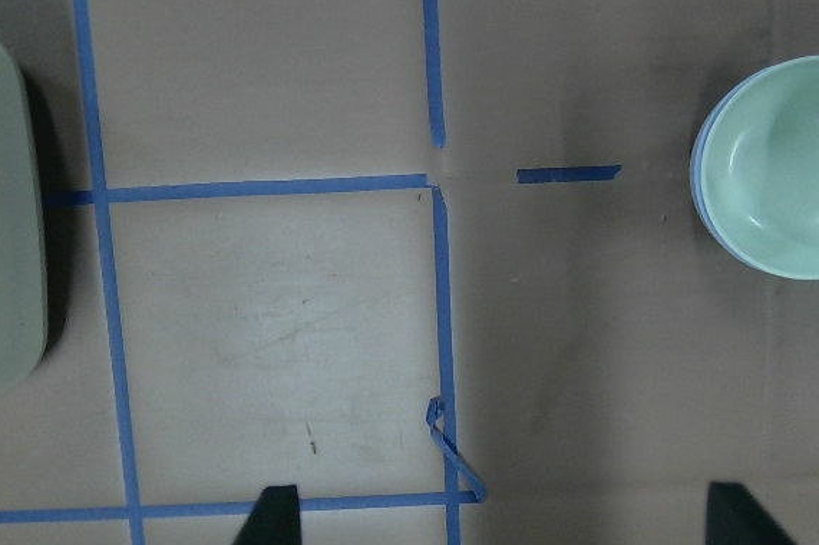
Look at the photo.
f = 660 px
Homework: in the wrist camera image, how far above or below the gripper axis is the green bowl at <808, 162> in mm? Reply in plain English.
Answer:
Offset is 87 mm up.
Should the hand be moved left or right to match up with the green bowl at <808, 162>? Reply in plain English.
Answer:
For the green bowl at <808, 162>, it's right.
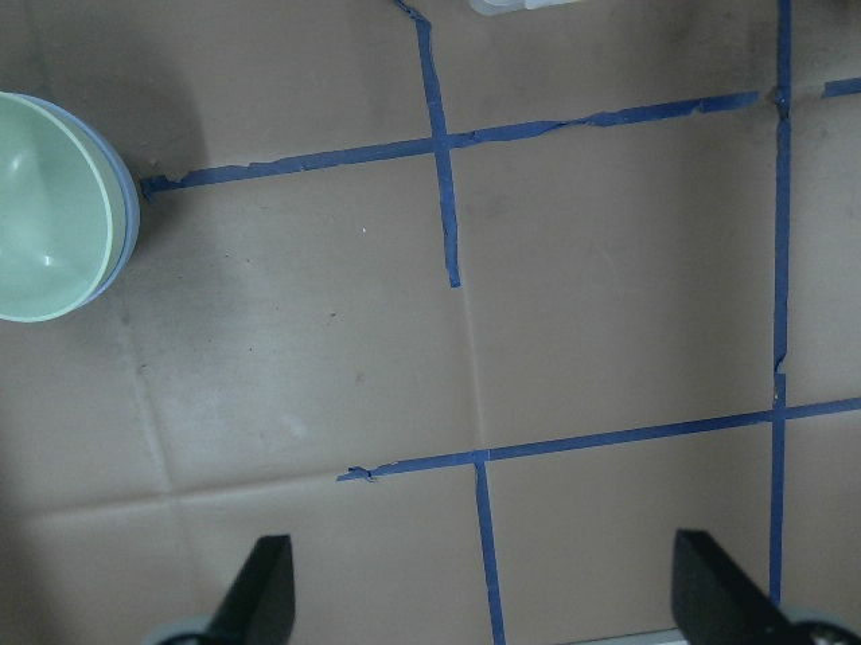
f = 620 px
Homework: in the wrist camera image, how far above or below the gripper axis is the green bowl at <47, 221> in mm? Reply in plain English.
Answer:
Offset is 103 mm up.
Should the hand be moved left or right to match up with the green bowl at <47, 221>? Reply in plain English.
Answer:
For the green bowl at <47, 221>, it's left.
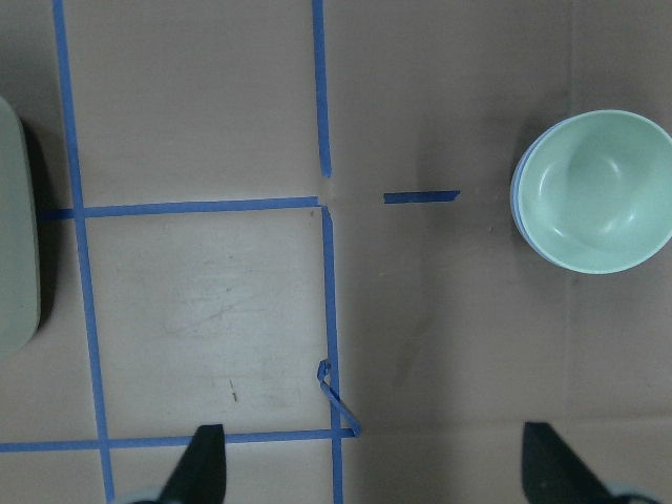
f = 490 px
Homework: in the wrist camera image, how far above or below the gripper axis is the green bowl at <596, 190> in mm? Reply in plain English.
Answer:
Offset is 85 mm up.
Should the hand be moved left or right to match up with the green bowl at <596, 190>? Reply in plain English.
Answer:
For the green bowl at <596, 190>, it's right.
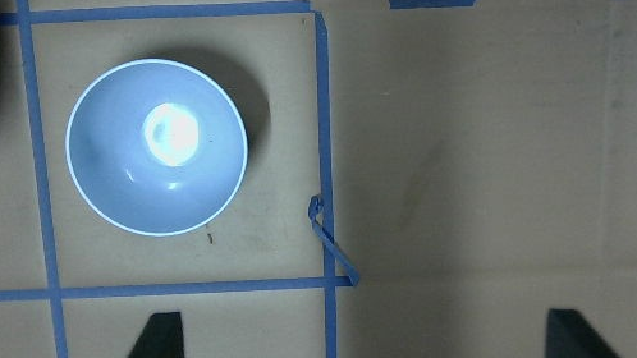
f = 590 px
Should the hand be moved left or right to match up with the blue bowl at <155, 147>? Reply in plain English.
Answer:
For the blue bowl at <155, 147>, it's left.
